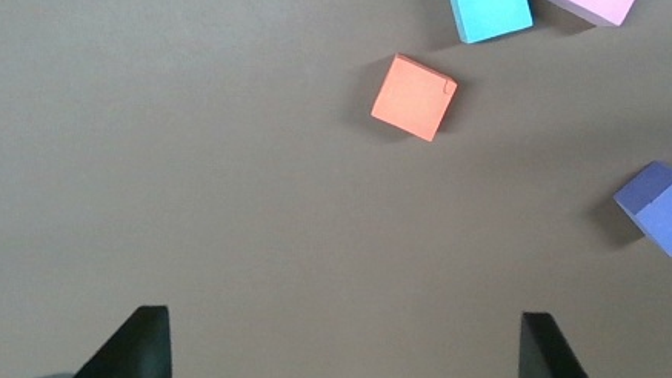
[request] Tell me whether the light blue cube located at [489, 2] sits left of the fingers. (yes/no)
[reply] no
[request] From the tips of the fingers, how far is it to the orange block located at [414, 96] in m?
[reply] about 0.400 metres
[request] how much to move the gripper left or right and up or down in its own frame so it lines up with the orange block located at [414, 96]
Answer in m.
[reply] right 0.039 metres / up 0.047 metres
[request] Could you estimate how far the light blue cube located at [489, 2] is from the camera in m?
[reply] about 0.540 metres
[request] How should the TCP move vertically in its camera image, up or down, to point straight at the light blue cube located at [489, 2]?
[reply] up
